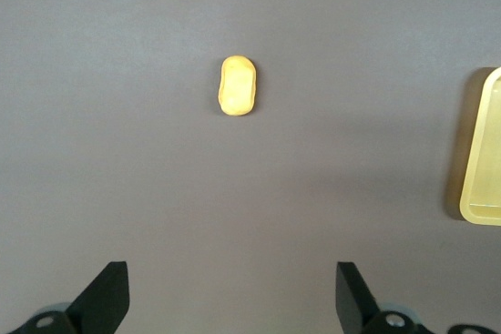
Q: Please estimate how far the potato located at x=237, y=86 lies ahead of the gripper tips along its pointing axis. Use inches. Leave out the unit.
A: 15.1
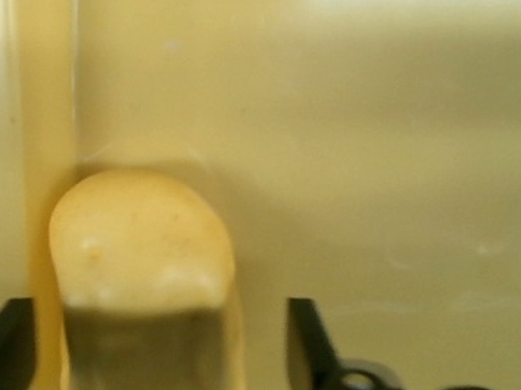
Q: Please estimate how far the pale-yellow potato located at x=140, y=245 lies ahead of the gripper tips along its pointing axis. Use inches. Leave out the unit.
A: 0.3
